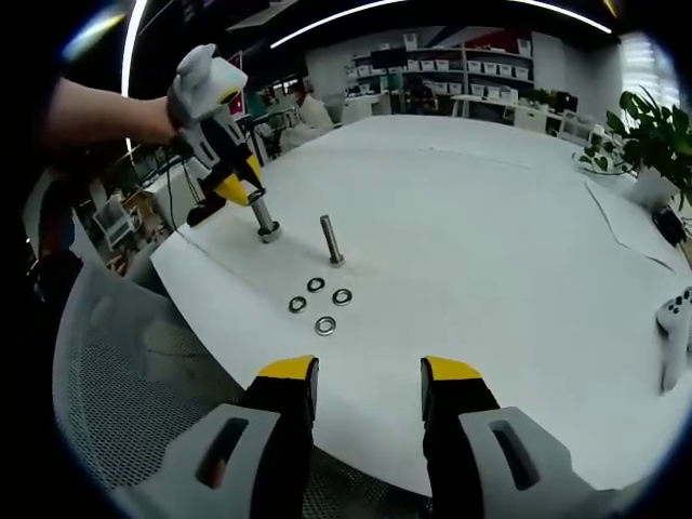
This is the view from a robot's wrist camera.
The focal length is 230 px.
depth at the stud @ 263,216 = 292 millimeters
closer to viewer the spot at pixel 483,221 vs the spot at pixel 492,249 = The spot at pixel 492,249
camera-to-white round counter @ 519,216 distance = 264 millimeters
